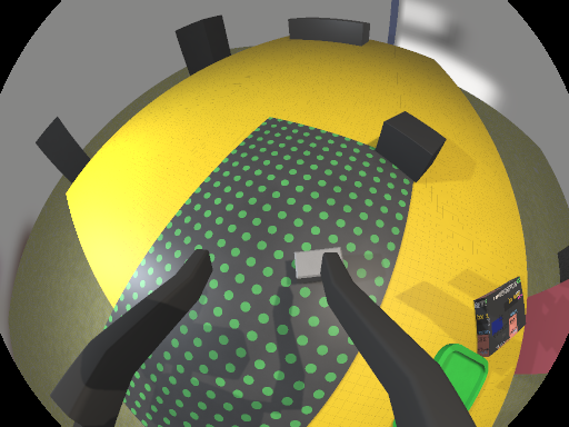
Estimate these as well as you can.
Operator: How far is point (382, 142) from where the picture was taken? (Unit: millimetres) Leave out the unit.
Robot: 231
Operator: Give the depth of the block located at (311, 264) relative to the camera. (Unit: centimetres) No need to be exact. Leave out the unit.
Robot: 15
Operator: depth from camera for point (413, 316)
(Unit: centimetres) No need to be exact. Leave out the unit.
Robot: 14
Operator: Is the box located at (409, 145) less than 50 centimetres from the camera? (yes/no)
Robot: yes
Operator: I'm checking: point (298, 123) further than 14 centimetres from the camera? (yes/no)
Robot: yes
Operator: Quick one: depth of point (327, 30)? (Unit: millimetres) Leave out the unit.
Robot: 726
